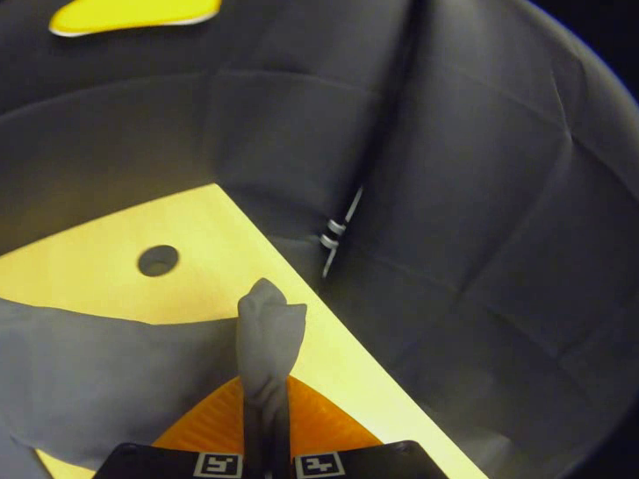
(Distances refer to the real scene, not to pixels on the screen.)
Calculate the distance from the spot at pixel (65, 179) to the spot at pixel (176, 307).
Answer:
23.2 centimetres
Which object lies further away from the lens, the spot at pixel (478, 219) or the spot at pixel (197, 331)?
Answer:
the spot at pixel (478, 219)
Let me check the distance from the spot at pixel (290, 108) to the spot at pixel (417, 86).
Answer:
21.3 centimetres
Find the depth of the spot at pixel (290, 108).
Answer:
38.0 centimetres
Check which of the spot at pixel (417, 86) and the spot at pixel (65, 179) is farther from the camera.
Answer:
the spot at pixel (417, 86)
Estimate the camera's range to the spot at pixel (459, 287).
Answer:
46.5 centimetres
